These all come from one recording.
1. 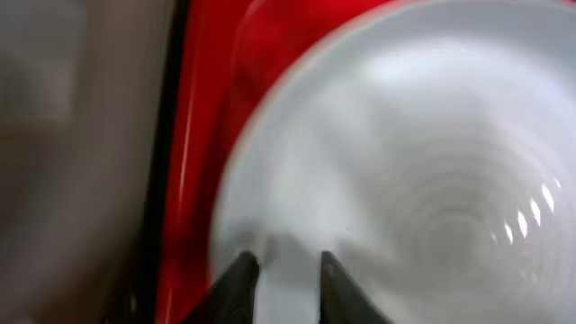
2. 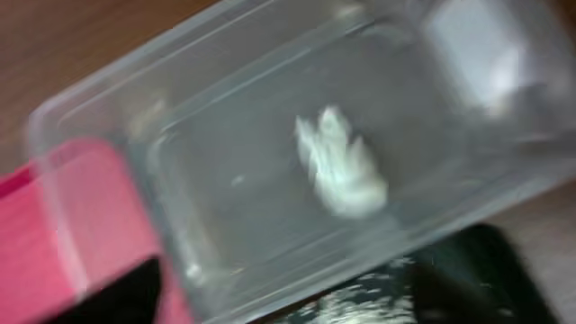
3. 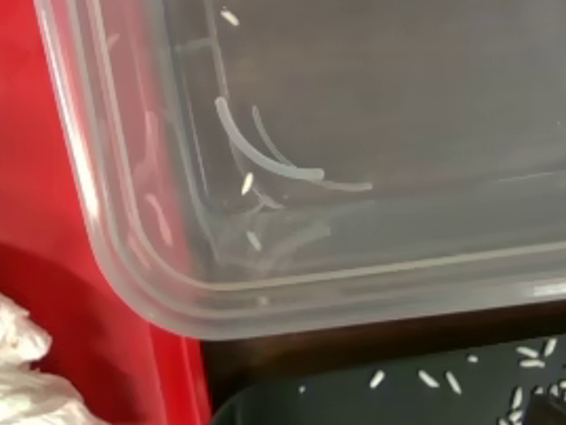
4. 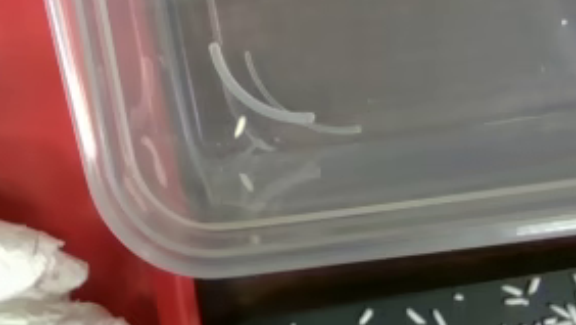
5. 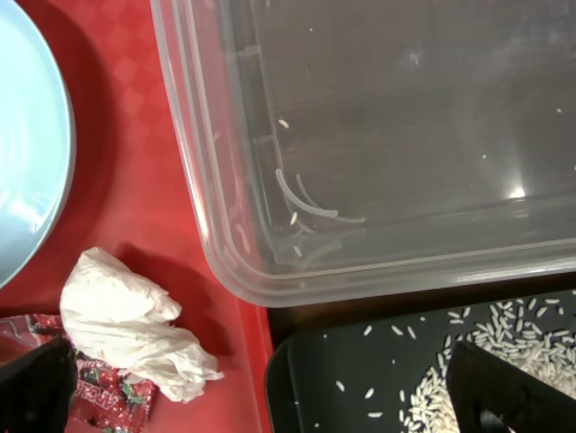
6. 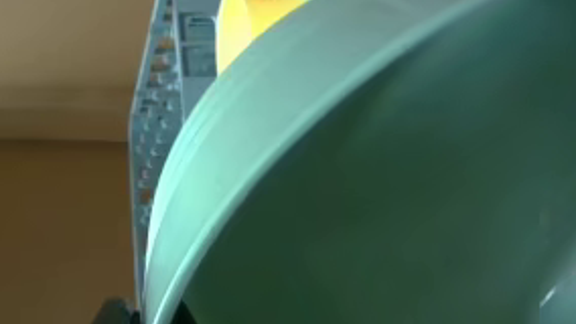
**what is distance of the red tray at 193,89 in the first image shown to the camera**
10.5 centimeters

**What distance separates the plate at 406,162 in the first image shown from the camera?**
11.8 centimeters

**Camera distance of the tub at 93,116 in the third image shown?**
10.6 centimeters

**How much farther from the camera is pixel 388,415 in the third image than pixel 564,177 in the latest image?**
6.9 centimeters

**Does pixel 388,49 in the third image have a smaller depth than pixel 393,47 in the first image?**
nope

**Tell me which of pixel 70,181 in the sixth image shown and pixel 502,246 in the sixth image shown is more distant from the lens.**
pixel 70,181 in the sixth image shown

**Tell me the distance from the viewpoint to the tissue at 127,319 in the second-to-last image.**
17.5 centimeters

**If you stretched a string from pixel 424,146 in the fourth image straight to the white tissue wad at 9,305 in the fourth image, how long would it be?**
13.0 centimeters

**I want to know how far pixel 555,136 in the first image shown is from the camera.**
12.2 centimeters

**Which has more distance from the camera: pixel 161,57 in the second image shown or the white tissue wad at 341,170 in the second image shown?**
the white tissue wad at 341,170 in the second image shown

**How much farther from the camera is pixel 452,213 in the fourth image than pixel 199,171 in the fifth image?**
10.2 centimeters

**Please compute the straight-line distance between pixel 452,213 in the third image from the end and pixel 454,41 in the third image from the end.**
5.2 centimeters

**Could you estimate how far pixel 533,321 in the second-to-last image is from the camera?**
20.6 centimeters

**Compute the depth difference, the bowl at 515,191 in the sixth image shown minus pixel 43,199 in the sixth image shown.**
-87.8 centimeters

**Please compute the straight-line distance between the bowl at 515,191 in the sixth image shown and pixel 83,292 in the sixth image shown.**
94.0 centimeters

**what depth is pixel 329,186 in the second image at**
26.5 centimeters

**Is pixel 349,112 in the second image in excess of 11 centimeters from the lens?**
yep

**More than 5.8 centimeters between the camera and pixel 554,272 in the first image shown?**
yep

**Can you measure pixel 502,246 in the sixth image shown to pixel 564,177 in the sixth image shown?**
2.0 centimeters

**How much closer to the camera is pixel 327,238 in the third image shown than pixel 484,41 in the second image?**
3.9 centimeters

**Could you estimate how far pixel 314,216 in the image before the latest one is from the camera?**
20.4 centimeters

